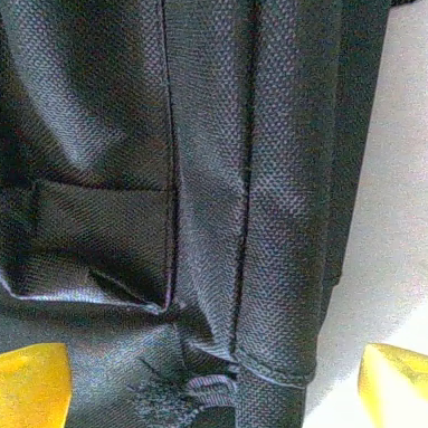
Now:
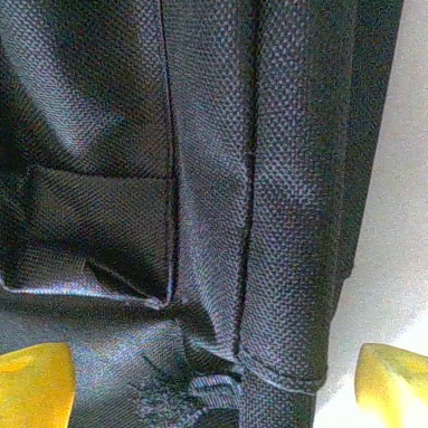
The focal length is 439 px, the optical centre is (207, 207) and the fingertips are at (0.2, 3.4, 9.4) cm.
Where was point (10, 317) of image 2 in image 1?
[13, 322]
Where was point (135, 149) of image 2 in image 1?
[138, 163]
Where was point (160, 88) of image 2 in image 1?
[162, 108]
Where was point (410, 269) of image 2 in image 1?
[398, 275]
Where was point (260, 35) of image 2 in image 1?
[256, 64]
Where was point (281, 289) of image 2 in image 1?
[274, 290]
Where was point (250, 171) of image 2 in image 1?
[246, 184]
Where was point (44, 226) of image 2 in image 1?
[49, 236]
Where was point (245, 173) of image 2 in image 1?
[241, 186]
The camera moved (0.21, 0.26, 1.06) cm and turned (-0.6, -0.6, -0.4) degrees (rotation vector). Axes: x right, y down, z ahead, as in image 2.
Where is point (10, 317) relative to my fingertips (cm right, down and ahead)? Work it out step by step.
In image 1: (13, 322)
Lens distortion: small
Without the rotation = (13, 322) rotated by (0.6, 0.6, 0.4) degrees = (18, 315)
Shift in x = 18 − 10 = 8 px, too small to triangulate
Depth by eye ≈ 18.7 cm
Right of the camera ≈ -8.5 cm
Down from the camera ≈ 4.8 cm
Offset = (right, down, depth) − fingertips = (-8.5, 4.8, 18.7) − (0.2, 3.4, 9.4) = (-8.7, 1.4, 9.3) cm
Would closing now pinch that exact spot? no
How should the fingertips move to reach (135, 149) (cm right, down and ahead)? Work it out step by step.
In image 1: (138, 163)
Lens distortion: small
Without the rotation = (138, 163) rotated by (0.6, 0.6, 0.4) degrees = (143, 158)
Shift in y = 158 − 149 = 9 px, too small to triangulate
Depth by eye ≈ 13.5 cm
Right of the camera = (x − centre x) × depth / focal length = (135 − 207) × 13.5 / 439 = -2.2 cm
Down from the camera = (y − centre y) × depth / focal length = (149 − 207) × 13.5 / 439 = -1.8 cm
Offset = (right, down, depth) − fingertips = (-2.2, -1.8, 13.5) − (0.2, 3.4, 9.4) = (-2.4, -5.2, 4.1) cm
Would closing now pinch that exact spot? no
